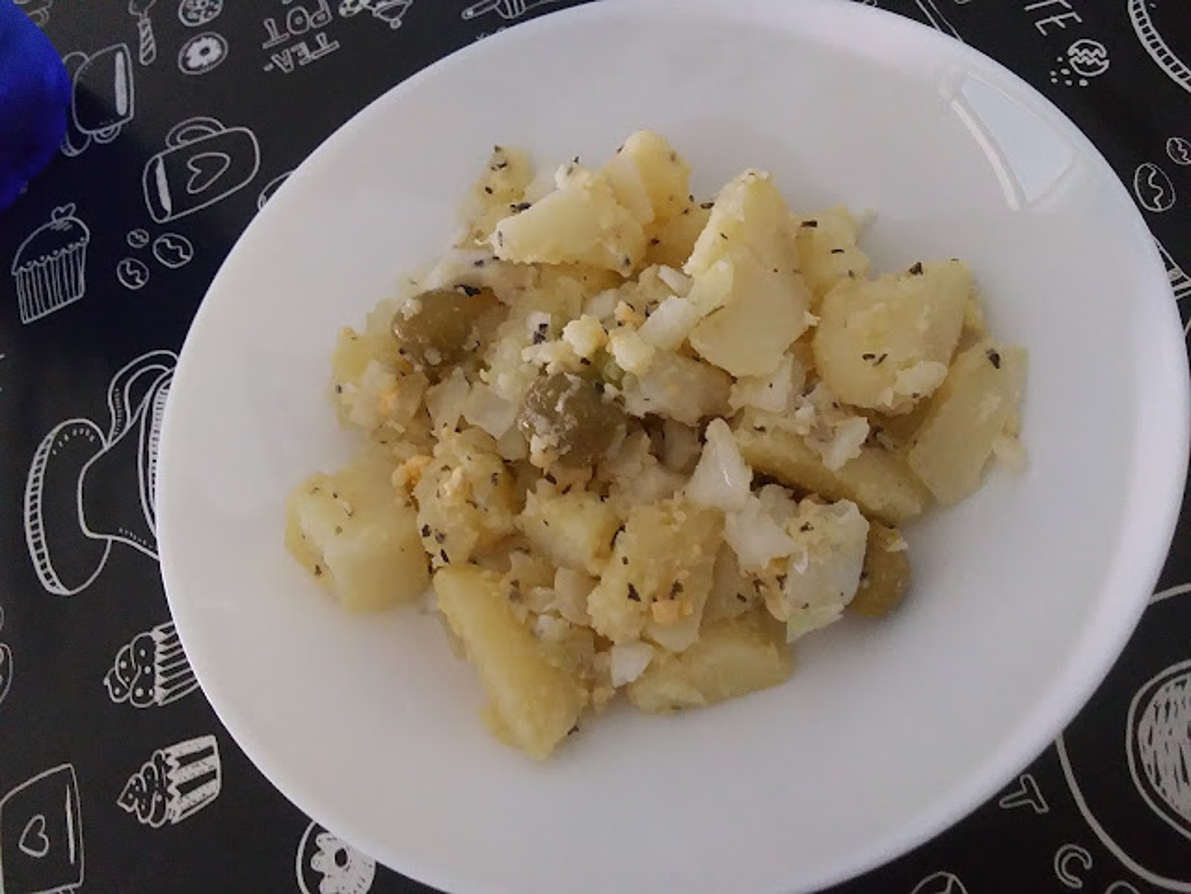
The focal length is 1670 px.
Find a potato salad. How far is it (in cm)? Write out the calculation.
Location: (648, 434)
Opposite edges: (291, 524), (1022, 351)
Span in the image = √((1022 − 291)² + (524 − 351)²) = 751 px
Physical span ≈ 15.2 cm
Distance from the camera = focal length × physical span / span in the image = 1670 × 15.2 / 751 = 33.8 cm
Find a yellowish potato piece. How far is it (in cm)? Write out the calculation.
Location: (750, 276)
Opposite edges: (749, 375), (750, 172)
Span in the image = √((750 − 749)² + (375 − 172)²) = 203 px
Physical span ≈ 4.1 cm
Distance from the camera = focal length × physical span / span in the image = 1670 × 4.1 / 203 = 33.7 cm
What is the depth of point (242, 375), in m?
0.369
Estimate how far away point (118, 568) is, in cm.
40.0
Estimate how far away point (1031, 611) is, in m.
0.308
